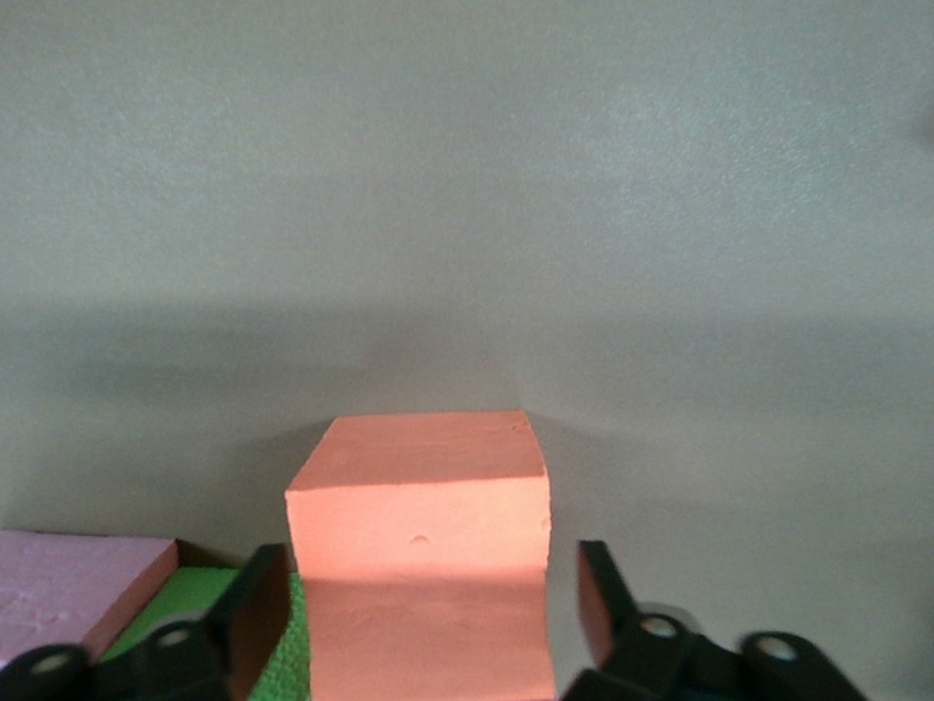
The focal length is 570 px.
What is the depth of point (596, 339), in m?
0.183
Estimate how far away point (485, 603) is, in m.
0.133
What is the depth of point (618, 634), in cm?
11.2
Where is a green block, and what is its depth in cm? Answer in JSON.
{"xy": [177, 605], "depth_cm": 18.2}
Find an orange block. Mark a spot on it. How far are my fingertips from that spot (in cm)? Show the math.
Where the fingertips would meet: pixel (433, 558), depth ≈ 16.4 cm
Orange block: pixel (419, 498), depth ≈ 12.8 cm
Forward = object depth - fingertip depth = 12.8 - 16.4 = -3.6 cm
Right of the fingertips ≈ -0.1 cm
Down from the fingertips ≈ -2.7 cm
Distance = sqrt(forward^2 + right^2 + down^2) = sqrt((-3.6)^2 + (-0.1)^2 + (-2.7)^2) = 4.5 cm
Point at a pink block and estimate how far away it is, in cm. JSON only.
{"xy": [66, 586], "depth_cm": 17.1}
